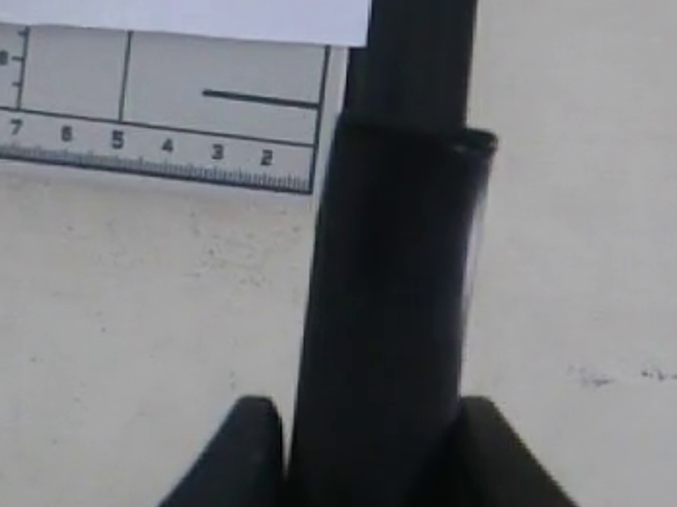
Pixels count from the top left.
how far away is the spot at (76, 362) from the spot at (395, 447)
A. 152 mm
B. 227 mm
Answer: A. 152 mm
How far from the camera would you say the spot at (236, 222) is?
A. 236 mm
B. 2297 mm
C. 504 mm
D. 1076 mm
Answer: A. 236 mm
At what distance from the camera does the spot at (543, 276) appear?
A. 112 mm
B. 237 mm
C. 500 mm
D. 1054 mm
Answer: B. 237 mm
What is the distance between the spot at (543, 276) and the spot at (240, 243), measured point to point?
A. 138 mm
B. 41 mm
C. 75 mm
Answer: C. 75 mm
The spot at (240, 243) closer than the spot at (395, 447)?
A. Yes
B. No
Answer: B. No
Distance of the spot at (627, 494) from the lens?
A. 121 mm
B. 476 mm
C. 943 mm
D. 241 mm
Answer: D. 241 mm
